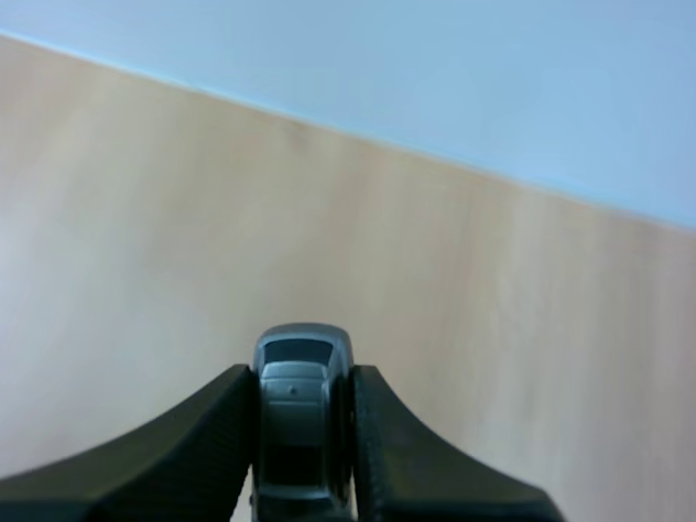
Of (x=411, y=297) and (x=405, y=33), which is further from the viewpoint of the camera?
(x=411, y=297)

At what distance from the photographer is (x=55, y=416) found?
0.197m

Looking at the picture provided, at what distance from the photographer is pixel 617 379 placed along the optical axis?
20.6cm

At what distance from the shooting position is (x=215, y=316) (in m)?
0.213

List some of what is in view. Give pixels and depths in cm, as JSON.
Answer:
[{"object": "car", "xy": [304, 412], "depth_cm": 10.2}]

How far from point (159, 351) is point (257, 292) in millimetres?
55

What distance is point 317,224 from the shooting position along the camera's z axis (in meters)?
0.231

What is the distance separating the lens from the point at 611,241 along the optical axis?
9.07 inches

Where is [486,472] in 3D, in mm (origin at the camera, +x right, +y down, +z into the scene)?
(20, 30, 60)

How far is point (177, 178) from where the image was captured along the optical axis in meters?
0.239

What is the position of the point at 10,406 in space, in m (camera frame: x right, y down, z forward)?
(-0.158, 0.068, 0.198)

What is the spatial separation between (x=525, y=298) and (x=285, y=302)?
0.405ft

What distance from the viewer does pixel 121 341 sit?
209mm

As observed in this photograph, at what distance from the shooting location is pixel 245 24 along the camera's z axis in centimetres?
20.2

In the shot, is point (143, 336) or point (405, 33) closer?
point (405, 33)

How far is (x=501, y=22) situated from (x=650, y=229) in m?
0.147

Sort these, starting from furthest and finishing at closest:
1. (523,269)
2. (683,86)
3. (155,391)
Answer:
(523,269), (155,391), (683,86)

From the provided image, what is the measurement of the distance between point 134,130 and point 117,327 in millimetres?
116
